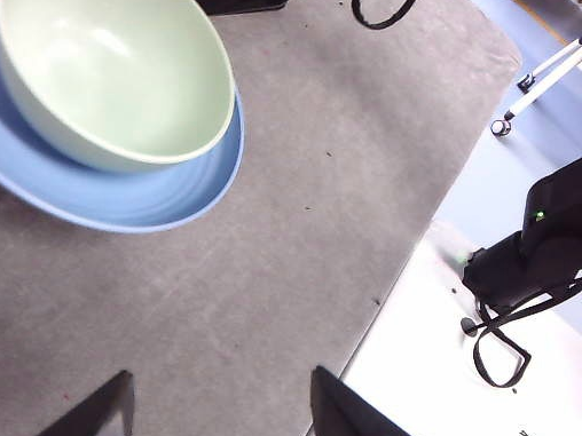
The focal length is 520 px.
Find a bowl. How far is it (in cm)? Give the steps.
Position in the image: (115, 70)
Endpoints: (2, 78), (233, 78)
Span in pixels = 233 - 2 = 231 px
Physical span ≈ 15.3 cm
Distance = focal length * physical span / span in pixels = 520 * 15.3 / 231 = 34.4 cm
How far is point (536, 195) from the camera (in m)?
0.484
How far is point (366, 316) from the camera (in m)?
0.456
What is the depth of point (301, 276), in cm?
44.8
